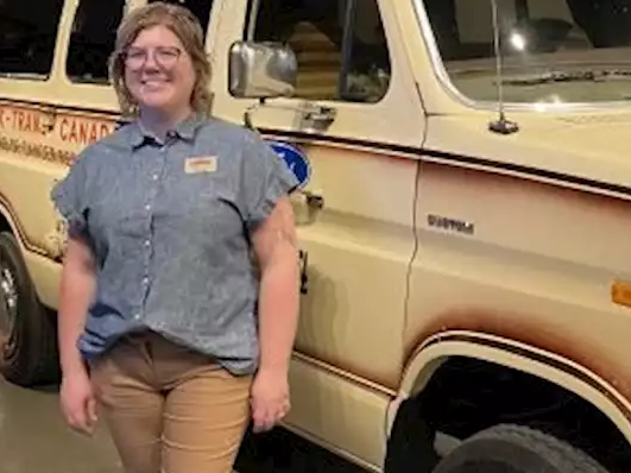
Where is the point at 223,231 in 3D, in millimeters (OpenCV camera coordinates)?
(-224, -13, 3004)

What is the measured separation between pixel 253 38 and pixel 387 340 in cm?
115

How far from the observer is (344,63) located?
3.54 m

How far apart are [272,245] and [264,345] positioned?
0.26 metres

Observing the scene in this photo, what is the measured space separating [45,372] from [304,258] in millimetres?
3089

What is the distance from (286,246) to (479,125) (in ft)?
1.88

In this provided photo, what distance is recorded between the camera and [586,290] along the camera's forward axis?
2721 mm

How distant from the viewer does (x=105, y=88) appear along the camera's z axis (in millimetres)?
4759

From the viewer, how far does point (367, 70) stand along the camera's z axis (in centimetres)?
343

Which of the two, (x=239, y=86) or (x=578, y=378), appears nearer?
(x=578, y=378)

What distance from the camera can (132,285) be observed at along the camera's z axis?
301 cm

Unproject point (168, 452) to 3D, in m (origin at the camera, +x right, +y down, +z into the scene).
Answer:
(-0.37, 0.55, 3.10)

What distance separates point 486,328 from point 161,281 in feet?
2.64

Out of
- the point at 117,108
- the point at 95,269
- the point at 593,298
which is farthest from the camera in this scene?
the point at 117,108

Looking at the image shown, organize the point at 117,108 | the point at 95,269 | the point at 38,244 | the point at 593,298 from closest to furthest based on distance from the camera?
the point at 593,298 → the point at 95,269 → the point at 117,108 → the point at 38,244

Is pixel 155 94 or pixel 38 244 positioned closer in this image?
pixel 155 94

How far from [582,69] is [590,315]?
3.02 ft

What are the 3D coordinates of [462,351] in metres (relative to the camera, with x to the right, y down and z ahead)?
(0.37, 0.29, 3.04)

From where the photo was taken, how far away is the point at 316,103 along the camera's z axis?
355 cm

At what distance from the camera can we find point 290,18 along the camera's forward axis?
3.78 metres

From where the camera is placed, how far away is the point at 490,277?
2.96 metres

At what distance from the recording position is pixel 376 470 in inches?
138
